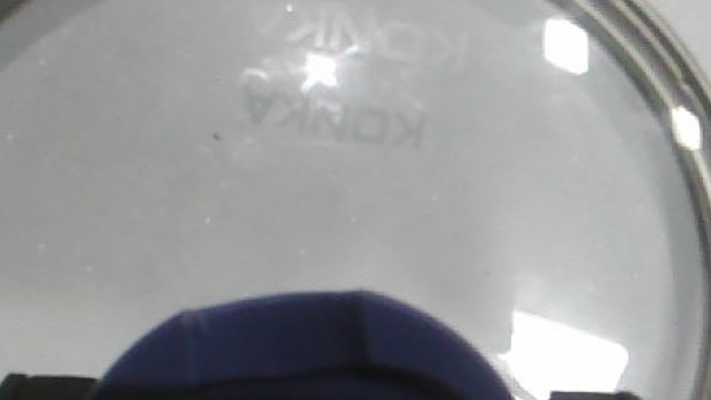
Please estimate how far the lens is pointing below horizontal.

80°.

